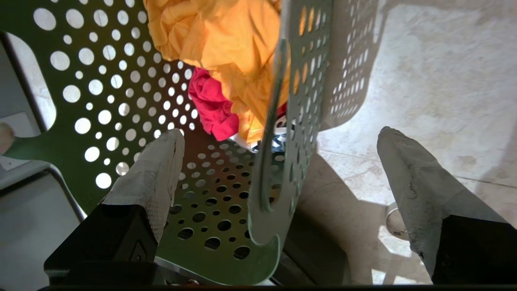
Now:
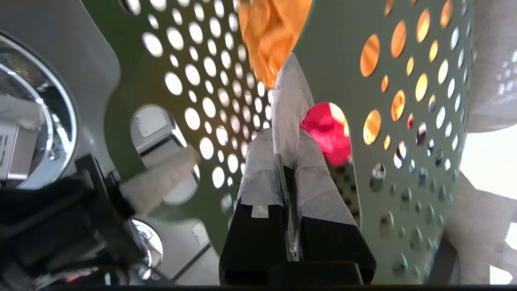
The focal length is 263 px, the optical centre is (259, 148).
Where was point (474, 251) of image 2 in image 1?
[359, 252]
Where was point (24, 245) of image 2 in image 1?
out of view
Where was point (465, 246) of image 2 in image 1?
[352, 249]
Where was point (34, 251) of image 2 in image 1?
out of view
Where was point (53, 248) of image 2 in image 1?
out of view
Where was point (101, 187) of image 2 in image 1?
out of view
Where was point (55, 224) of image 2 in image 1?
out of view
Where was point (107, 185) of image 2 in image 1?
out of view
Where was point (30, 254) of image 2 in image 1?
out of view
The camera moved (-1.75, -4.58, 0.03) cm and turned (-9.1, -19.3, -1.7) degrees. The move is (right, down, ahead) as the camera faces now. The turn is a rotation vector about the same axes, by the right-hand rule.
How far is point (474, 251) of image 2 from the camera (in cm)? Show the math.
Match in image 1: (359, 252)
Lens distortion: small
Without the rotation = (359, 252) rotated by (9.1, 19.3, 1.7) degrees = (467, 227)
Shift in y = 227 - 251 = -24 px
Pixels from centre = 227 - 148 = 79 px
Depth = (focal length * move down - pixels from centre * move ahead) / shift = (263 * (-4.58) - 79 * 0.03) / (-24) = (-1204.54 - 2.37) / (-24) = -1206.91 / (-24) = 50.3 cm
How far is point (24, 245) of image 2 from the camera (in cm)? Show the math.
Match in image 1: out of view, so can't triangulate
Depth by eye: about 17.6 cm
